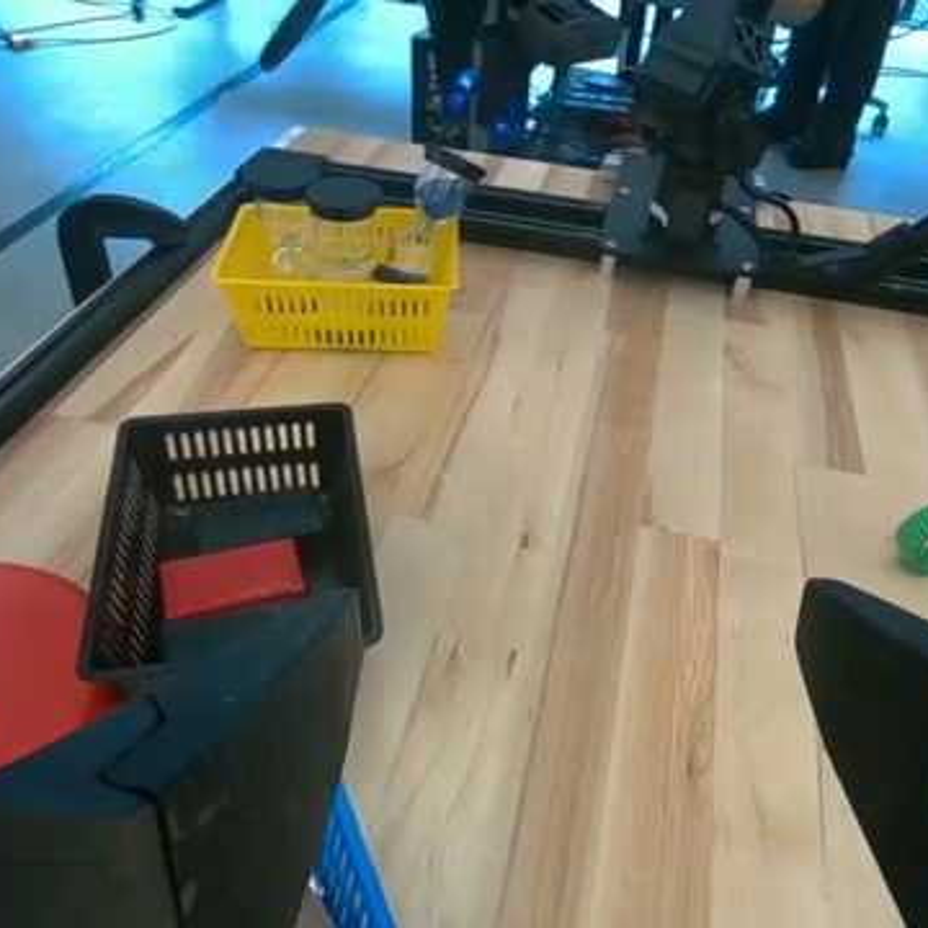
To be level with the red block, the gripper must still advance 9.8 in.
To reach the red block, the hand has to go left.
